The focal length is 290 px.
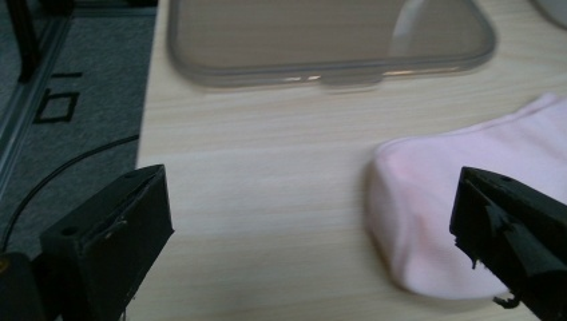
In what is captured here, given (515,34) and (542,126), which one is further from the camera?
(515,34)

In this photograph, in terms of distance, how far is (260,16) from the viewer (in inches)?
8.59

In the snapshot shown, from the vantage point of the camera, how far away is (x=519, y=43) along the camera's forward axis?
22.1 cm

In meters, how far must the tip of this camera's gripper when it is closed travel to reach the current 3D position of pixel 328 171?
0.052

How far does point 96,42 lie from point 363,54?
1.145 meters

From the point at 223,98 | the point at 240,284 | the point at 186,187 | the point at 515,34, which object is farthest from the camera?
the point at 515,34

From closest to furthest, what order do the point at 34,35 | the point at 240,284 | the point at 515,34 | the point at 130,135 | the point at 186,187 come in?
1. the point at 240,284
2. the point at 186,187
3. the point at 515,34
4. the point at 130,135
5. the point at 34,35

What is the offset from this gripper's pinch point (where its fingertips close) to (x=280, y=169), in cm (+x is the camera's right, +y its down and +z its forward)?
(-1.1, -0.3, 4.8)

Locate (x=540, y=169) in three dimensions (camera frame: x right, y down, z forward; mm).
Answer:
(151, 5, 169)

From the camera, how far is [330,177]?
0.161 m

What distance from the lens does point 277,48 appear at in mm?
203

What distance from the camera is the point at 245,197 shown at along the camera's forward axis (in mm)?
153

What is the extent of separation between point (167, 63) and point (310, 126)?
10.6cm

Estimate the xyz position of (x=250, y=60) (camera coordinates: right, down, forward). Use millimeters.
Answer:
(-22, -68, 196)

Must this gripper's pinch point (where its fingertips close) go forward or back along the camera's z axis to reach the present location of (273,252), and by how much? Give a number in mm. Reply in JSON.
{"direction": "forward", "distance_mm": 28}

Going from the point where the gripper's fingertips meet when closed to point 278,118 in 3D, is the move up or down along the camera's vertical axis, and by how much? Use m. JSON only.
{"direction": "up", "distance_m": 0.033}

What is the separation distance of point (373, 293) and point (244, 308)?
2.36 inches

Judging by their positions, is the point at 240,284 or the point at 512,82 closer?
the point at 240,284

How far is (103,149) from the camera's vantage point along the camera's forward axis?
0.827m

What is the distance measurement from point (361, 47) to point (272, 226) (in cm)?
14.4

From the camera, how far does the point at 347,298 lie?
0.133 meters

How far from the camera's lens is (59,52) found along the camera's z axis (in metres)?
0.991

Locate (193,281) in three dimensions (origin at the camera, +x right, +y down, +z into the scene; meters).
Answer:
(-0.042, 0.056, 0.133)

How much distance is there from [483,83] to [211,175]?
193 millimetres

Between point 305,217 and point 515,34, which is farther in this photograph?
point 515,34

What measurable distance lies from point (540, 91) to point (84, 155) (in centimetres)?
96.2

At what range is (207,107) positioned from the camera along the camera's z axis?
179 mm
